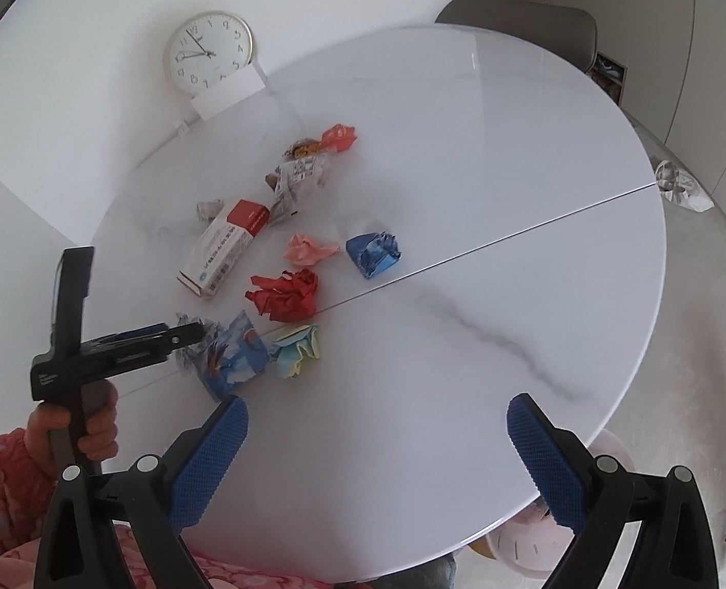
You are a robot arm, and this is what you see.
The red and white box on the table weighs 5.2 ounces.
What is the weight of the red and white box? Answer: 5.2 ounces
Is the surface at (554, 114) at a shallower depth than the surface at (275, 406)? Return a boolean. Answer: false
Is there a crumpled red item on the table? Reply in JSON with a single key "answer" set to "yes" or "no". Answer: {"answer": "yes"}
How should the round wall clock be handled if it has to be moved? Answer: Gently, with its face protected
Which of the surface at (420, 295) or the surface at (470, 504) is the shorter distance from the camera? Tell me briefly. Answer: That would be the surface at (470, 504).
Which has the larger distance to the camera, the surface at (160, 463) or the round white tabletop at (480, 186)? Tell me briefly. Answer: I'd go with the round white tabletop at (480, 186).
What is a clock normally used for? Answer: It is used to tell the time.
